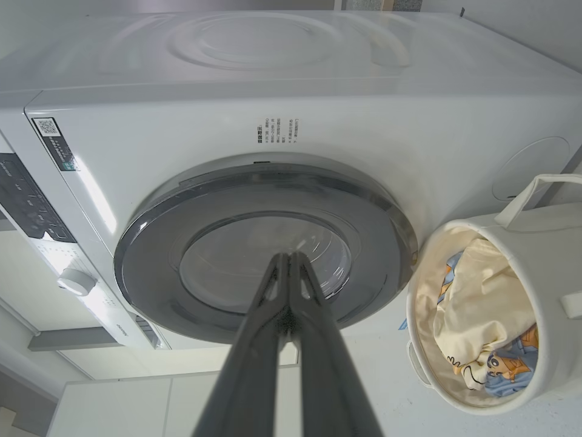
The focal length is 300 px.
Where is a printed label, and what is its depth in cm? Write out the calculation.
Pixel: (277, 128)
Edges: (256, 130), (299, 130)
Size in pixels = 299 − 256 = 43 px
True size ≈ 4.9 cm
Distance from the camera = focal length × true size ÷ size in pixels = 300 × 4.9 ÷ 43 = 34.2 cm
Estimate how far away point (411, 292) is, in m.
0.569
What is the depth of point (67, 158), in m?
0.339
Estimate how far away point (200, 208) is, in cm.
37.1
